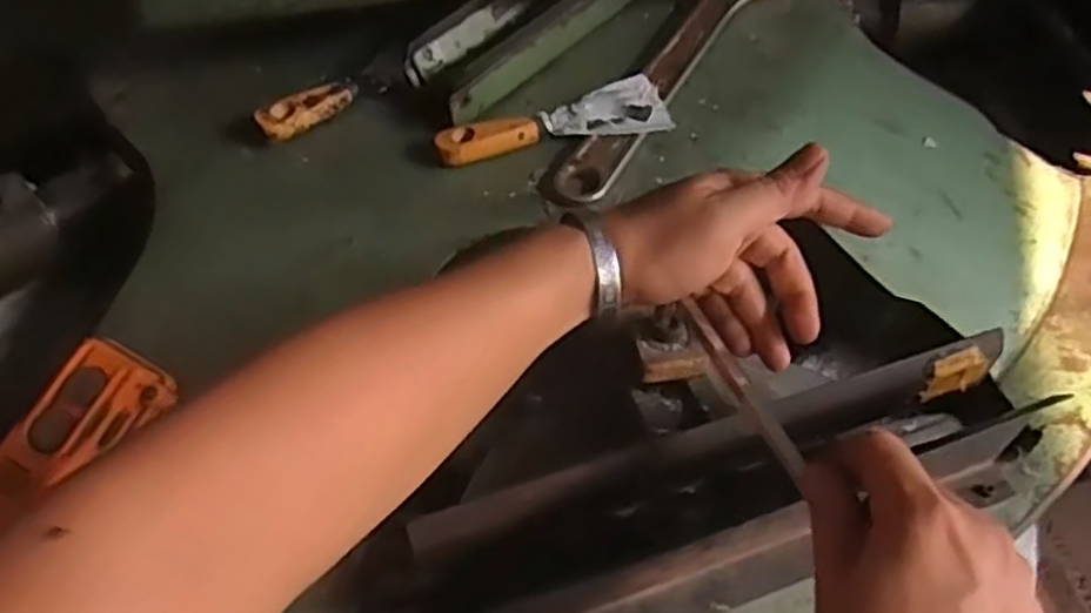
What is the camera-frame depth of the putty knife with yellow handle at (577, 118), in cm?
60.4
